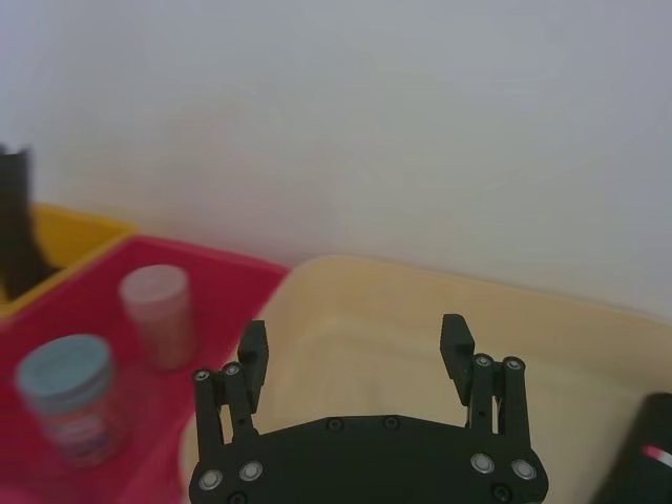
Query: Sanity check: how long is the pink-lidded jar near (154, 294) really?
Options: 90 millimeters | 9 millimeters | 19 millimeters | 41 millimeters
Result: 90 millimeters
